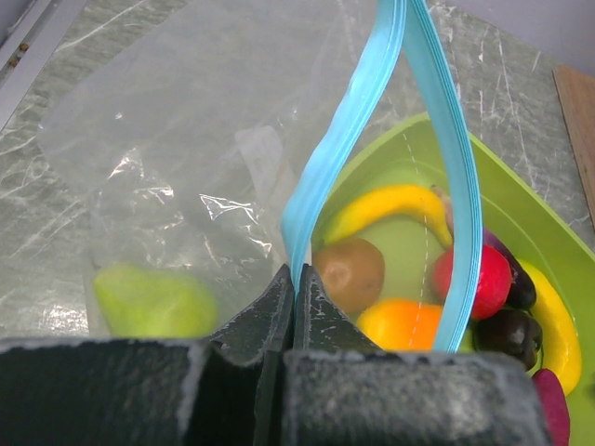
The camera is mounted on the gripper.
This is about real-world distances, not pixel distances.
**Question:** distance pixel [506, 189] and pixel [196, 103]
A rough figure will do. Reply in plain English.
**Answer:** Around 35 cm.

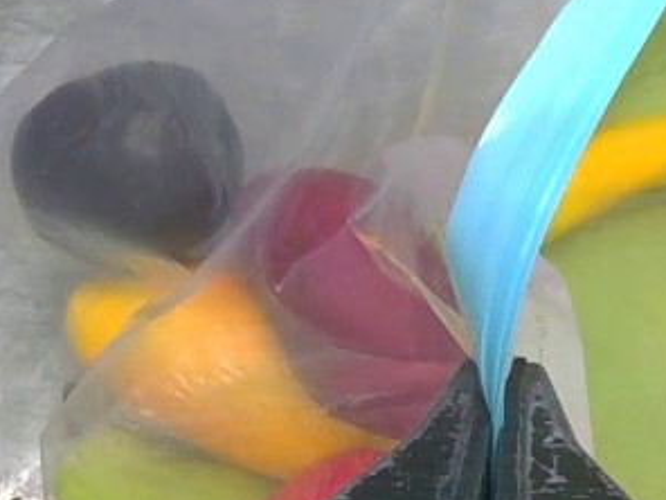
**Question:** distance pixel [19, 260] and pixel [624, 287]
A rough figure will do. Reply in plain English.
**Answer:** Around 24 cm.

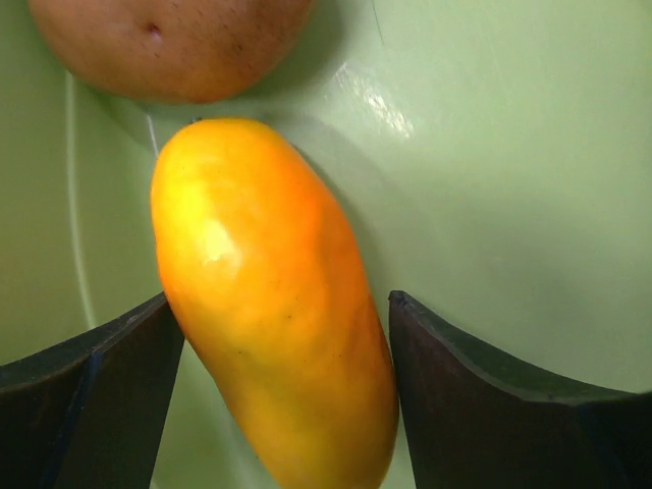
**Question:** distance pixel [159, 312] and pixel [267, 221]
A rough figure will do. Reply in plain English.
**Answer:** Around 4 cm.

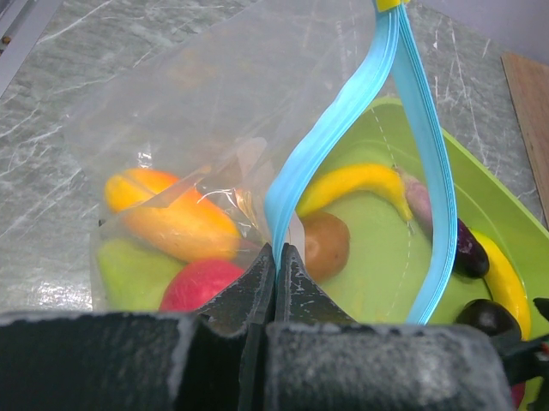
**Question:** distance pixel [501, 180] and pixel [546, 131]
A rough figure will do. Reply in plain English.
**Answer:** Around 17 cm.

